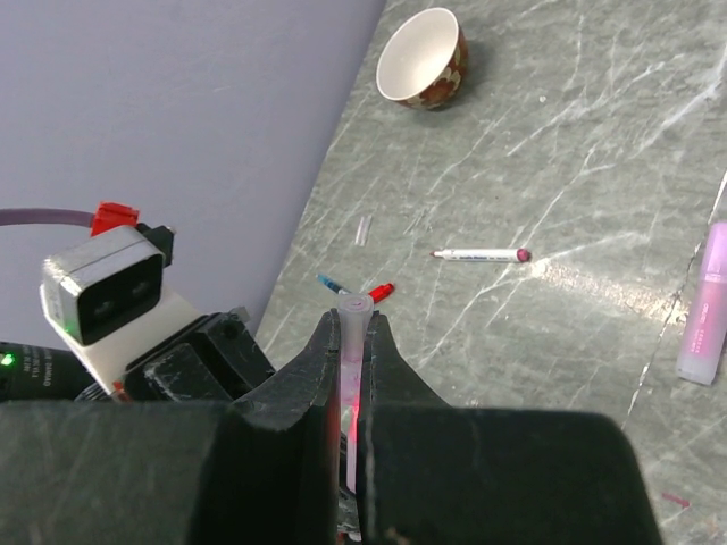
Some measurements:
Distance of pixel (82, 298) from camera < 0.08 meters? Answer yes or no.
no
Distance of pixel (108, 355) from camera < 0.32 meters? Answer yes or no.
yes
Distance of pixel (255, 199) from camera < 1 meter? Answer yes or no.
yes
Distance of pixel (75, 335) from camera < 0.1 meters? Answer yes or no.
no
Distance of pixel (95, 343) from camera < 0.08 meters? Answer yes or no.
no
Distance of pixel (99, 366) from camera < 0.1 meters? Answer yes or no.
no
